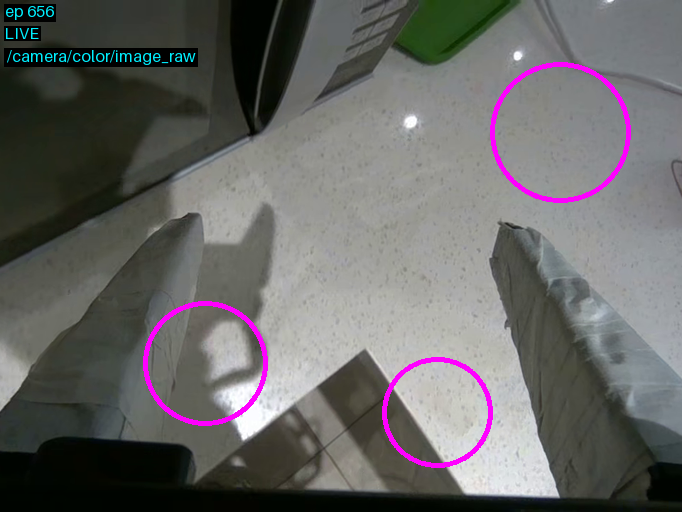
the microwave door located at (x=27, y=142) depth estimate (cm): 18.5
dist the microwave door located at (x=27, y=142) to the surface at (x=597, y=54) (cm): 57.0
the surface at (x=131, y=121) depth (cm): 22.5
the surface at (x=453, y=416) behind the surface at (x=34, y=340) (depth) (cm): 9.0
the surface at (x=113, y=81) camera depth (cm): 18.5
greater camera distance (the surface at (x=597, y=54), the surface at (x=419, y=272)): surface at (x=597, y=54)
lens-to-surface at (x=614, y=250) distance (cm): 47.8
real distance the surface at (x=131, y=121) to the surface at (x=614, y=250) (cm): 46.3
